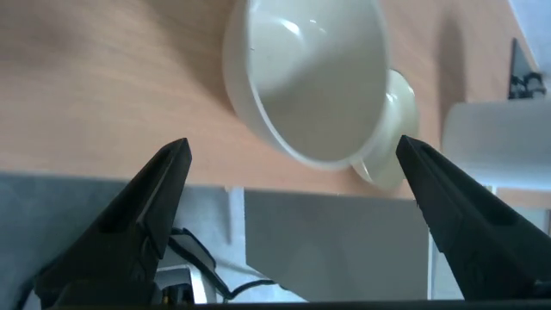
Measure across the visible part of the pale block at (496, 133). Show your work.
Physical size ≈ 13.9 cm
Opposite edges: (496, 102), (496, 186)
Apparent size = 186 - 102 = 84 px
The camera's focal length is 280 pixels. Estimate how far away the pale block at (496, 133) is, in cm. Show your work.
Depth = focal length · physical size / apparent size = 280 · 13.9 / 84 = 46.3 cm
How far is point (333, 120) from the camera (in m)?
0.226
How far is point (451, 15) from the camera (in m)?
0.521
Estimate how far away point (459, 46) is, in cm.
54.9
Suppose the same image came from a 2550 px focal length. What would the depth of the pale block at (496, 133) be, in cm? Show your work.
Depth = focal length · physical size / apparent size = 2550 · 13.9 / 84 = 422.0 cm
